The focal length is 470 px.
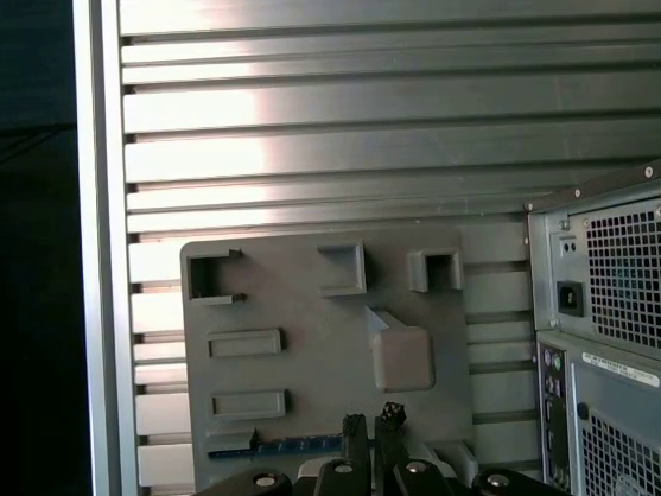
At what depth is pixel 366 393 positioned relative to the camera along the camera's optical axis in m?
0.362

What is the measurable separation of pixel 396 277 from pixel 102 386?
246mm

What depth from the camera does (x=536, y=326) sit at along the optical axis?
36.0 centimetres

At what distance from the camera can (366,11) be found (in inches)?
14.96

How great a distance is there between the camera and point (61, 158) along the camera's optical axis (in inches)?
48.13

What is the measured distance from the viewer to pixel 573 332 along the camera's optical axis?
12.88 inches

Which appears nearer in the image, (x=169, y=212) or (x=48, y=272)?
(x=169, y=212)

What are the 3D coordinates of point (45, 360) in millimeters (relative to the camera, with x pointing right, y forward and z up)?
(-723, 1197, -285)

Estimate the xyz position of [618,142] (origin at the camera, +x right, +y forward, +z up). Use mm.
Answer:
(235, 375, 85)

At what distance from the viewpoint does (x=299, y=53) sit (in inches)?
14.95

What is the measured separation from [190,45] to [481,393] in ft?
1.191

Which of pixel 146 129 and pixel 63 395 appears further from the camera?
pixel 63 395

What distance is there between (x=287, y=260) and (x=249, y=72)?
154 mm

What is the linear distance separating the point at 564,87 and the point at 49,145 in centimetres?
125.8

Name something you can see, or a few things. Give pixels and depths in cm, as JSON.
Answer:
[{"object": "ram", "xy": [275, 445], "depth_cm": 35.3}]

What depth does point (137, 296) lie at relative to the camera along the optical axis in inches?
14.67

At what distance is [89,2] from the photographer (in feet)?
1.253
